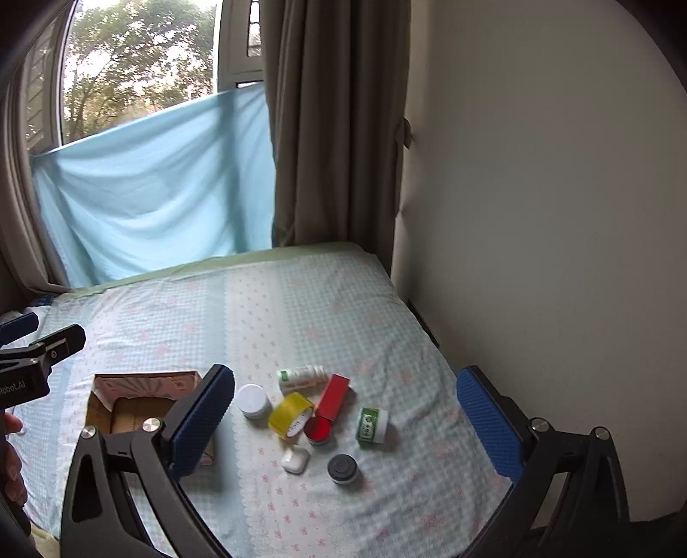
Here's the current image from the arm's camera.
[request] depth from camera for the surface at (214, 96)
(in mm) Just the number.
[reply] 699
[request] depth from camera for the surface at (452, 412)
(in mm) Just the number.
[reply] 516
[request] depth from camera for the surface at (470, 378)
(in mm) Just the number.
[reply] 103
